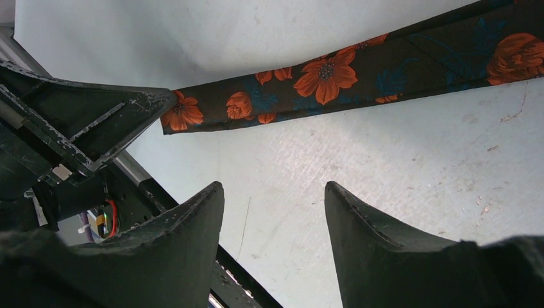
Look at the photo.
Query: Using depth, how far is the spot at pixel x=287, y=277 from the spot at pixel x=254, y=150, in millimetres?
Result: Roughly 122 millimetres
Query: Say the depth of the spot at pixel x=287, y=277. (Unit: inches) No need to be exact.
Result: Roughly 10 inches
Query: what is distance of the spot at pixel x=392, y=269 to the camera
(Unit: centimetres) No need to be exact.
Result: Roughly 6 centimetres
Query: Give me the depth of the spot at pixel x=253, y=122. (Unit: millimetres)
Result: Roughly 223 millimetres
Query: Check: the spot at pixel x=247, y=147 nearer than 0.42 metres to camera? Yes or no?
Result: Yes
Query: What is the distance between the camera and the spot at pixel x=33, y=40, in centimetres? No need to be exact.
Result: Roughly 36 centimetres
